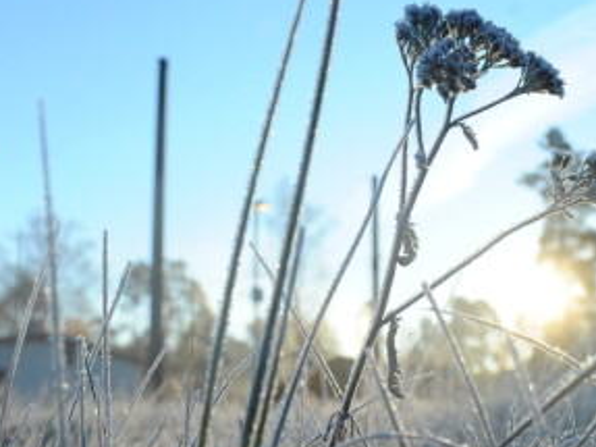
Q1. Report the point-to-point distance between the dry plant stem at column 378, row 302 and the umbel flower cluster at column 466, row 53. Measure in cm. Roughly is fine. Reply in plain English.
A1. I'd say 11 centimetres.

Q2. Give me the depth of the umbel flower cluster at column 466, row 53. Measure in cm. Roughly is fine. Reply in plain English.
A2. It's about 67 centimetres away.

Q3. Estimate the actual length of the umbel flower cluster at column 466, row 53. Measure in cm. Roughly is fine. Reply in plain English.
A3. That's around 7 centimetres.

